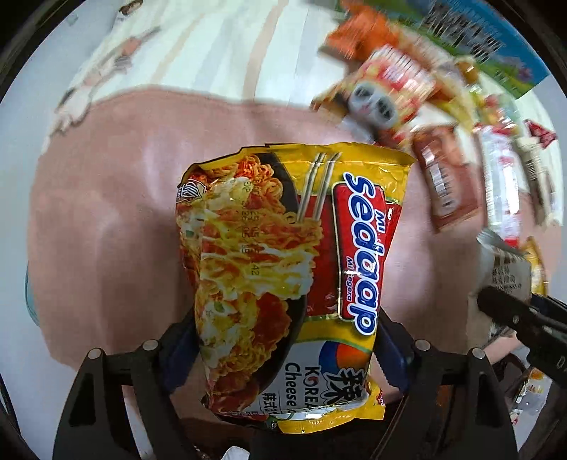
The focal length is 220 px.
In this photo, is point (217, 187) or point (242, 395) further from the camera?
point (217, 187)

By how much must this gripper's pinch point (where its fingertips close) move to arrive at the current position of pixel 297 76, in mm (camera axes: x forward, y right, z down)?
(88, 15, -242)

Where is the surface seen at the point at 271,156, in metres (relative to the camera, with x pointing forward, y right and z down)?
(0.095, -0.006, -0.038)

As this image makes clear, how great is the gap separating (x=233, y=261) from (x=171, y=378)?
0.178 ft

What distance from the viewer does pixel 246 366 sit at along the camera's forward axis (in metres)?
0.076

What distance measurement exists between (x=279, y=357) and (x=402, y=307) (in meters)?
0.175

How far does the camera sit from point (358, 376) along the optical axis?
0.075m

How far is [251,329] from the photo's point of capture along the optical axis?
0.261ft

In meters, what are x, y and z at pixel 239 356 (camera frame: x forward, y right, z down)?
(0.077, -0.019, 0.047)

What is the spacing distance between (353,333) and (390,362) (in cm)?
2.2

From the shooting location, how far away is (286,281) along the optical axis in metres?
0.083

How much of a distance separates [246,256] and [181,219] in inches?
1.61

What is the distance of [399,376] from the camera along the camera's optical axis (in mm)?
64

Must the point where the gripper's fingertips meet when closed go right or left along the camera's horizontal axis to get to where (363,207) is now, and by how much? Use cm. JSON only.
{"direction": "right", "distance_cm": 3.4}

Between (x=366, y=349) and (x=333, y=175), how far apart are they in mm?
76

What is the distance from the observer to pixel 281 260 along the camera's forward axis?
84 millimetres

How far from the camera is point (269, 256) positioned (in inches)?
3.33

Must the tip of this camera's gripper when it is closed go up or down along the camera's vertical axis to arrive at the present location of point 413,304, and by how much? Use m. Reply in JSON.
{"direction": "down", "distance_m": 0.034}

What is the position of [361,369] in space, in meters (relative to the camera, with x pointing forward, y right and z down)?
(0.076, 0.032, 0.055)

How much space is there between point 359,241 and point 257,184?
50mm

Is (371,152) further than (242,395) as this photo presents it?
Yes

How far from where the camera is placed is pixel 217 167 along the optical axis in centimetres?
9.8

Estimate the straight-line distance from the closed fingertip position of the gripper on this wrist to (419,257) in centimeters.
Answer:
16.5

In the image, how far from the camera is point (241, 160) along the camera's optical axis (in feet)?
0.317
